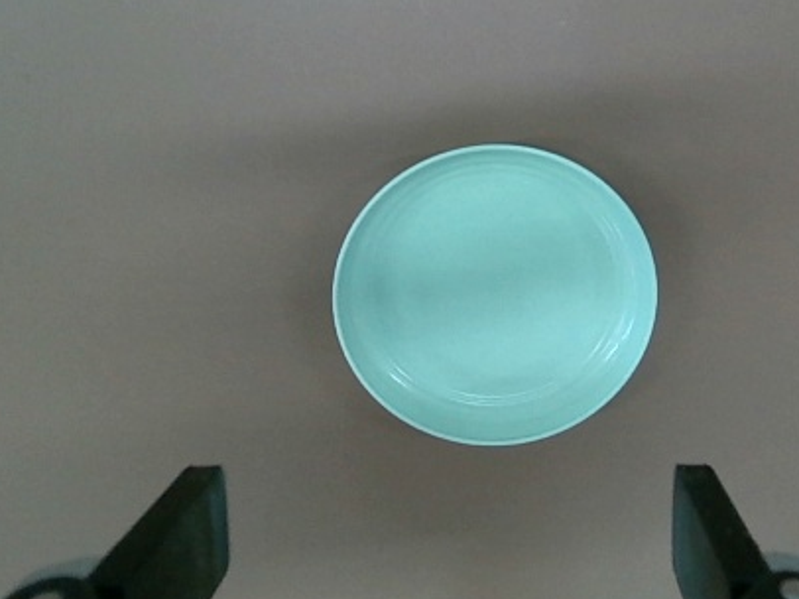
> 5 inches: is the green plate near (496, 282) wider than that? Return a boolean.
true
> Say the depth of the green plate near (496, 282). In inches, please. A rough figure will do. Write numbers in words.
nineteen inches
